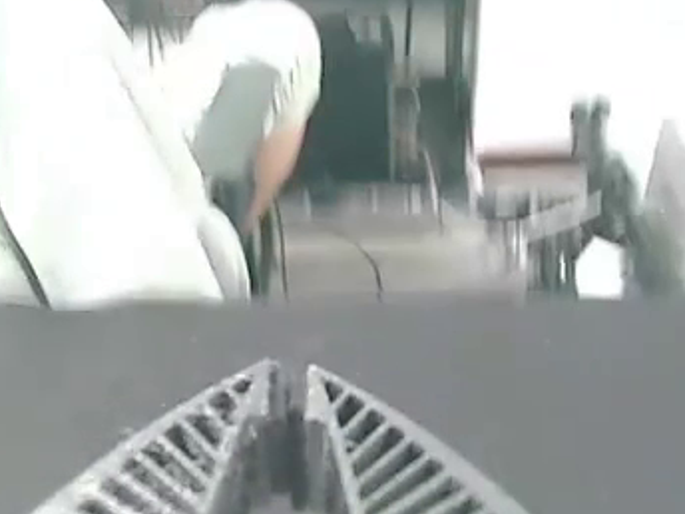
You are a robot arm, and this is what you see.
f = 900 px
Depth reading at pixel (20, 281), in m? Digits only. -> 0.661
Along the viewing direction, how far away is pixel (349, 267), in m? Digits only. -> 1.693
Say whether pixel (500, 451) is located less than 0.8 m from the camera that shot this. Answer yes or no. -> yes
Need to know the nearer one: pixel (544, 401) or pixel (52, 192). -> pixel (544, 401)
